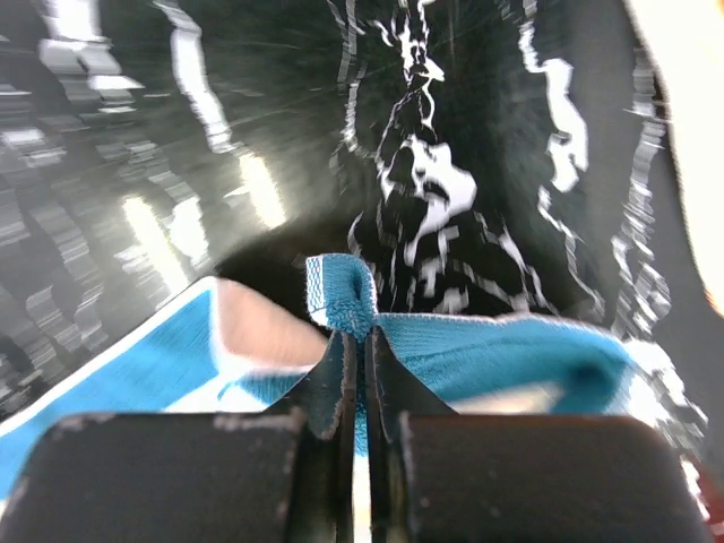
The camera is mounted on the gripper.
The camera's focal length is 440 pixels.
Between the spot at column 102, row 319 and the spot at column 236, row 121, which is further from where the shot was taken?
The spot at column 102, row 319
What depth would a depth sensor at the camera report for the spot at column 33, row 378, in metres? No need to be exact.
0.28m
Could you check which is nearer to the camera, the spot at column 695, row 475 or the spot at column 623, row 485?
The spot at column 623, row 485
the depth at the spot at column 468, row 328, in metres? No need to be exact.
0.17m
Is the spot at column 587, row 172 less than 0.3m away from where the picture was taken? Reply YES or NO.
YES
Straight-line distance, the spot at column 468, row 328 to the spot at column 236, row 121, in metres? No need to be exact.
0.13m
